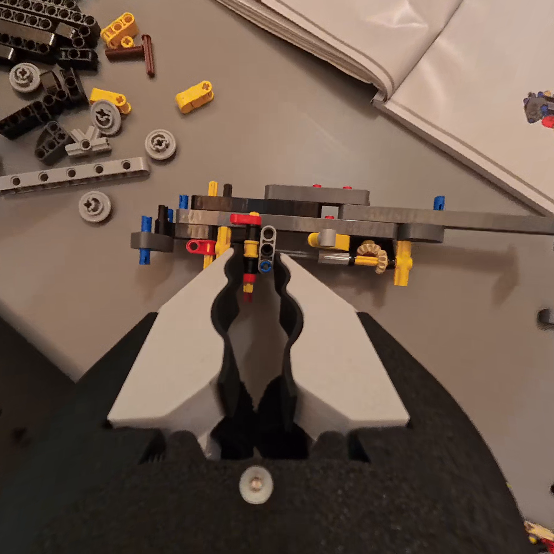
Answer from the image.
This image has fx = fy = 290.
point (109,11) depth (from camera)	185 millimeters
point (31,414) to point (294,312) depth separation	40 millimeters
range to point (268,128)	183 millimeters
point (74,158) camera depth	173 millimeters
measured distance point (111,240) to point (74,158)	57 millimeters
